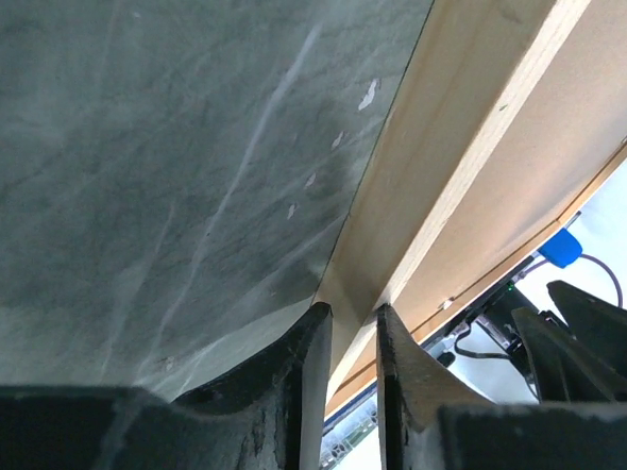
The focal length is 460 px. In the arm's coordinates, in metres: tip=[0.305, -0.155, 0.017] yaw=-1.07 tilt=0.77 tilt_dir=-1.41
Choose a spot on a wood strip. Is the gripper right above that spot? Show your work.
Wood strip: at (489, 42)
Going straight down, the gripper lands at: (351, 311)
Offset right in the image ≈ 0.032 m
Offset up in the image ≈ 0.087 m
Image right, in the arm's axes = (cos(yaw), sin(yaw)) = (cos(-1.07), sin(-1.07)) = (0.480, -0.877)
Image up, in the arm's axes = (-sin(yaw), cos(yaw)) = (0.877, 0.480)
Move = offset right × image right + offset up × image up = 0.032 × (0.480, -0.877) + 0.087 × (0.877, 0.480) = (0.092, 0.014) m
Target = tip + move = (0.305, -0.155) + (0.092, 0.014) = (0.397, -0.141) m
Length of the move = √(0.092² + 0.014²) = 0.093 m
Lined up (within 0.02 m)? 0.093 ≥ 0.02, so no
